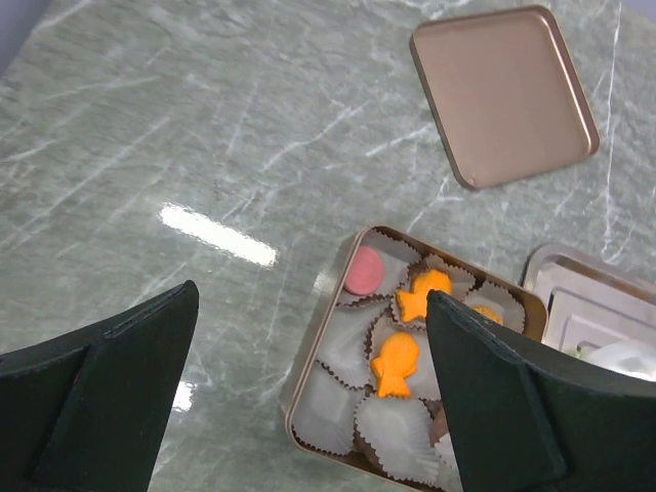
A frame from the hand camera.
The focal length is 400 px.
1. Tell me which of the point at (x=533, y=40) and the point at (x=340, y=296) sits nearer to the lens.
The point at (x=340, y=296).
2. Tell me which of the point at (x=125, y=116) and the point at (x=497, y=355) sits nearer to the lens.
The point at (x=497, y=355).
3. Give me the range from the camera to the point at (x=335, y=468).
344 millimeters.
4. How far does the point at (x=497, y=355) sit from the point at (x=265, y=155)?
316 millimeters.
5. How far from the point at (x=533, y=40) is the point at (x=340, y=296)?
372 millimeters.
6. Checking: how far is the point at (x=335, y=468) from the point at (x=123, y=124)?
351 millimeters.
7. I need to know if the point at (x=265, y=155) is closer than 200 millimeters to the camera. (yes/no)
No.
